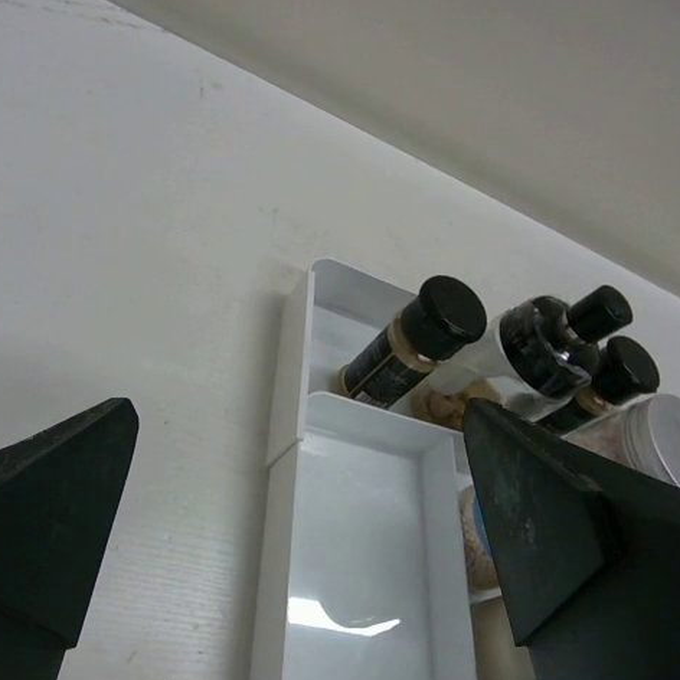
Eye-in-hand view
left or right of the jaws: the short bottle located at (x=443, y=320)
right
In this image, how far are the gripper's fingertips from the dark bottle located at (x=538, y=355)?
~200 millimetres
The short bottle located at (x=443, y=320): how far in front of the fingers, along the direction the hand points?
~107 millimetres
